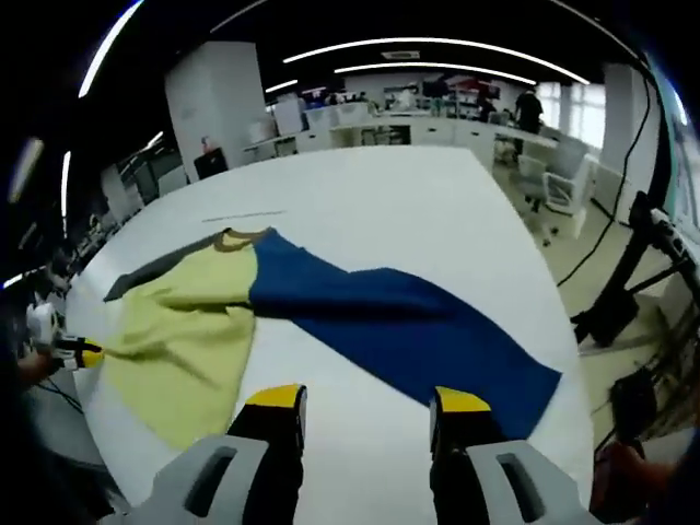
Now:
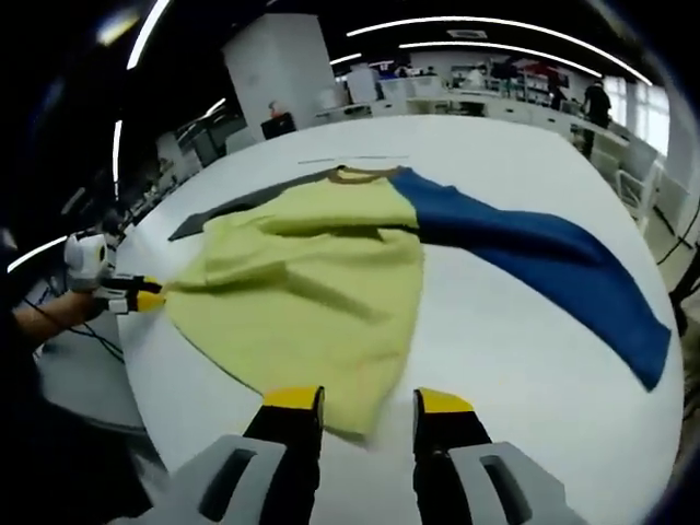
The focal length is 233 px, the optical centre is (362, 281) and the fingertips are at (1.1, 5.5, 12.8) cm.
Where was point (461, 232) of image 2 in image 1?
[285, 305]
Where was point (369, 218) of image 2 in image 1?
[219, 297]
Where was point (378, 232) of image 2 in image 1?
[226, 309]
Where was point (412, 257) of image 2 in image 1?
[245, 333]
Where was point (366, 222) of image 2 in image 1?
[218, 301]
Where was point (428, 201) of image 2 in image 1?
[271, 272]
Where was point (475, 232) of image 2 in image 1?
[297, 304]
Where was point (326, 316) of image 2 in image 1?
[190, 385]
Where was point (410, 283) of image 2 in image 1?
[238, 359]
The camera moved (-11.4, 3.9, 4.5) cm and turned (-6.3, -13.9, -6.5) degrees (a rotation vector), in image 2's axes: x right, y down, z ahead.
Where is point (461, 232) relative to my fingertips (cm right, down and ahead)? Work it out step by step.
In image 1: (285, 305)
Lens distortion: too large to triangulate
Estimated depth ~ 19.9 cm
Right of the camera ~ 9.1 cm
Down from the camera ~ -4.6 cm
Offset = (right, down, depth) - fingertips = (9.1, -4.6, 19.9) - (1.1, 5.5, 12.8) = (8.0, -10.1, 7.1) cm
If I closed now, would that point be between the fingertips? no
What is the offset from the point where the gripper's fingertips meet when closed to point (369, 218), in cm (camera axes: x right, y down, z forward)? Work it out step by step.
In image 1: (219, 297)
Lens distortion: too large to triangulate
Estimated depth ~ 22.9 cm
Right of the camera ~ 0.6 cm
Down from the camera ~ -6.4 cm
Offset = (right, down, depth) - fingertips = (0.6, -6.4, 22.9) - (1.1, 5.5, 12.8) = (-0.5, -11.9, 10.1) cm
If I closed now, would that point be between the fingertips? no
